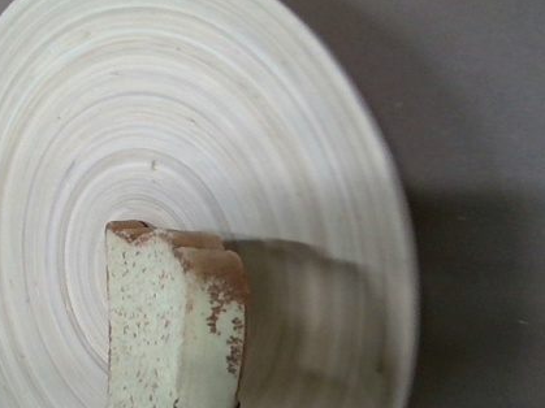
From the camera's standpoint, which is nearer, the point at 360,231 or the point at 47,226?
the point at 360,231

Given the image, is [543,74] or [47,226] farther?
[47,226]

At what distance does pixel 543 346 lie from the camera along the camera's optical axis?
184 millimetres

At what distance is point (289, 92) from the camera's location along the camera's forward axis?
193 mm

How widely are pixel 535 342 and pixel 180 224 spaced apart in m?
0.159

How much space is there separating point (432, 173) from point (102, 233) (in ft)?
0.581

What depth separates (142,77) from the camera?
24.2 centimetres

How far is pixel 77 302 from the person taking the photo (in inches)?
11.36

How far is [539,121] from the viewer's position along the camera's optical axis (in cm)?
18.4

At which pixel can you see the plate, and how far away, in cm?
(55, 138), 27.9 cm

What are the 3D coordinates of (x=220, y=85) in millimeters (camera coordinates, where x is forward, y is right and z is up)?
(216, -22, 50)

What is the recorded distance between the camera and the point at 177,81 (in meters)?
0.231

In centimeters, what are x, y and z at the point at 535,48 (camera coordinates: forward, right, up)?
(18.5, 9.1, 5.4)

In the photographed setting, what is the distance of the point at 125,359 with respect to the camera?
18.9 cm

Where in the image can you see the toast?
[174, 339]

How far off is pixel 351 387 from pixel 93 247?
16.9cm

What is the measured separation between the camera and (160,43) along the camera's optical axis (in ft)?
0.750

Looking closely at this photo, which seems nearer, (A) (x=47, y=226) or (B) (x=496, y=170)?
(B) (x=496, y=170)

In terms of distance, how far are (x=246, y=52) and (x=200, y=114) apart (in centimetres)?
4.0
